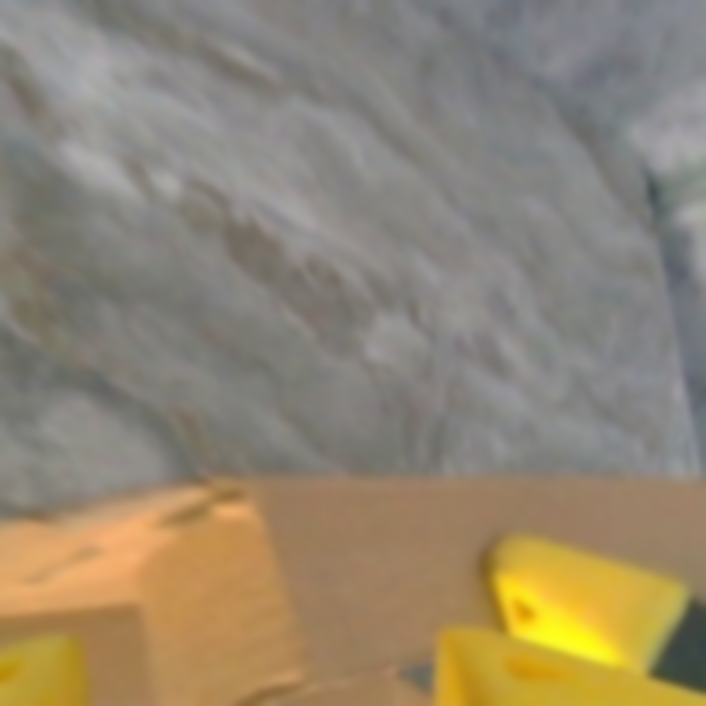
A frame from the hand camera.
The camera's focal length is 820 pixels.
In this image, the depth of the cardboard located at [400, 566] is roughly 15.6 cm.
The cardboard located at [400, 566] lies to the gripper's right.
